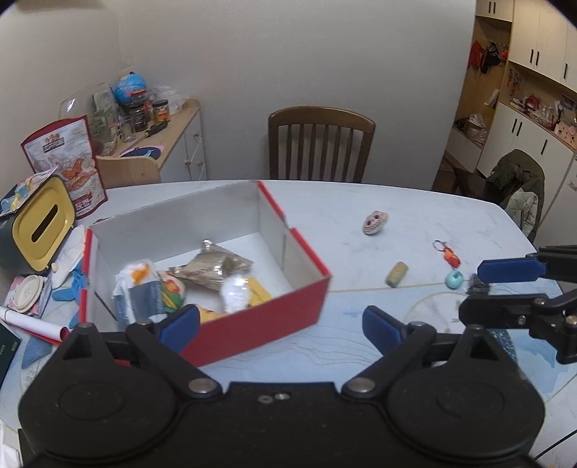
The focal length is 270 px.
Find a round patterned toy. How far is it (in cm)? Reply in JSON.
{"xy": [375, 222], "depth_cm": 48.5}
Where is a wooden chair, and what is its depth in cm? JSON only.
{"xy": [321, 144], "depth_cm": 115.4}
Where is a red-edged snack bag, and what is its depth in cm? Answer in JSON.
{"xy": [69, 162], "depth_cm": 42.0}
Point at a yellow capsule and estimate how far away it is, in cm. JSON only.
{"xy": [396, 274], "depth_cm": 41.6}
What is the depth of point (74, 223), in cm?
49.3
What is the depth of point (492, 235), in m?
0.535
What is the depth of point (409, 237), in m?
0.508
